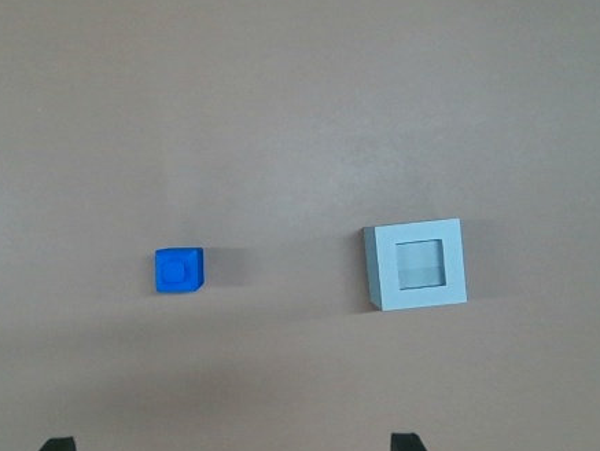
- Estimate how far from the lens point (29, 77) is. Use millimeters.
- I'd say 624 mm.
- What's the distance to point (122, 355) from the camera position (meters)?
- 0.628 m or so.
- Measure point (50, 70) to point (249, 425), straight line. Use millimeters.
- About 491 mm apart.
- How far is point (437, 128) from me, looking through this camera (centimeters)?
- About 64.2 cm.
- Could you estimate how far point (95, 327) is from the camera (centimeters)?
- I'd estimate 62.7 cm.
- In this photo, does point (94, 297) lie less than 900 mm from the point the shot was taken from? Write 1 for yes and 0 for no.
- 1
